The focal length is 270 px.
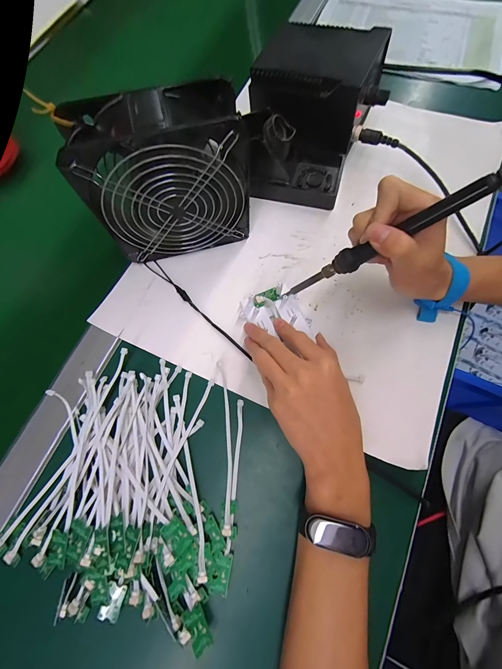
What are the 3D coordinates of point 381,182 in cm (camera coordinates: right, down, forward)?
(10.3, -12.0, 21.5)

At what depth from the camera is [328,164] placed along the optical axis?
1.228 feet

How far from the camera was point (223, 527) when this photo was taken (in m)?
0.251

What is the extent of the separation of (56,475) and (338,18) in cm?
82.9

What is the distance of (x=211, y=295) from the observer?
1.084 ft

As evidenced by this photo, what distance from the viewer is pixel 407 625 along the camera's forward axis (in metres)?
0.387

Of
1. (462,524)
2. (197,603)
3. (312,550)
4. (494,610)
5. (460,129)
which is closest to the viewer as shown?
(312,550)

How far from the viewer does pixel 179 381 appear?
0.296 metres

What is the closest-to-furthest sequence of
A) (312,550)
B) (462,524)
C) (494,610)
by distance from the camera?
1. (312,550)
2. (494,610)
3. (462,524)

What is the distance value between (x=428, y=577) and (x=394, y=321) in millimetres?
409

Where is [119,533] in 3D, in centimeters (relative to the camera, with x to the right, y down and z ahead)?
(-11.2, 16.9, 23.2)

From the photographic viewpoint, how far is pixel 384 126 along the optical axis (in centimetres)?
43.1

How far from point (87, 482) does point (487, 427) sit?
1.883 feet

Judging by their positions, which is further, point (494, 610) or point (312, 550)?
point (494, 610)

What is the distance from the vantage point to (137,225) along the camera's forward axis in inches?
10.88

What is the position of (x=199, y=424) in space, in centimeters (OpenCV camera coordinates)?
(-5.3, 9.4, 28.3)

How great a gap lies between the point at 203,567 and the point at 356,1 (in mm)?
848

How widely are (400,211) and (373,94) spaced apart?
23.9cm

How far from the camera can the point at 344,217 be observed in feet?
1.163

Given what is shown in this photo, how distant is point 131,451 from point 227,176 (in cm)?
27.8

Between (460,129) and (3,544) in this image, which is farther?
(460,129)

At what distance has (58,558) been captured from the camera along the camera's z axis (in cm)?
23.9
